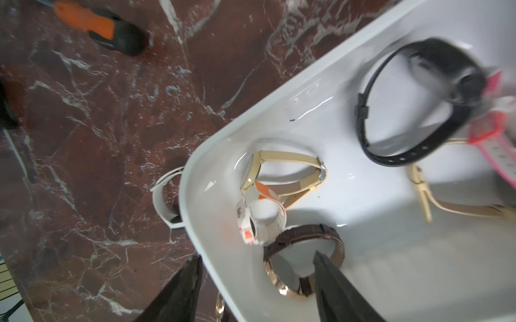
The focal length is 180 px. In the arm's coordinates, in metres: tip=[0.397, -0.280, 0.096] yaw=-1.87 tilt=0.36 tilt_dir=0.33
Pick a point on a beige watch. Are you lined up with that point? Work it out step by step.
Beige watch: at (294, 190)
Where the gripper would land: (276, 197)
Offset right in the image: about 0.018 m
Offset up in the image: about 0.013 m
Image right, in the arm's axes = (cos(yaw), sin(yaw)) = (cos(-1.87), sin(-1.87)) = (-0.295, -0.956)
Image up, in the arm's axes = (-sin(yaw), cos(yaw)) = (0.956, -0.295)
Move = offset right * image right + offset up * image up = 0.018 * (-0.295, -0.956) + 0.013 * (0.956, -0.295) = (0.007, -0.021) m
Goal = tip + move = (0.397, -0.280) + (0.007, -0.021) = (0.404, -0.301) m
Length of the move = sqrt(0.007^2 + (-0.021)^2) = 0.022 m
Lined up (within 0.02 m)? 0.022 >= 0.02, so no
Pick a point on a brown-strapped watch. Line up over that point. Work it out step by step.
Brown-strapped watch: at (298, 287)
Where the gripper would land: (276, 197)
Offset right in the image: about 0.024 m
Offset up in the image: about -0.071 m
Image right, in the arm's axes = (cos(yaw), sin(yaw)) = (cos(-1.87), sin(-1.87)) = (-0.295, -0.956)
Image up, in the arm's axes = (-sin(yaw), cos(yaw)) = (0.956, -0.295)
Move = offset right * image right + offset up * image up = 0.024 * (-0.295, -0.956) + (-0.071) * (0.956, -0.295) = (-0.075, -0.002) m
Goal = tip + move = (0.397, -0.280) + (-0.075, -0.002) = (0.322, -0.282) m
Length of the move = sqrt((-0.075)^2 + (-0.002)^2) = 0.075 m
Lined up before moving (within 0.02 m)? 0.075 >= 0.02, so no
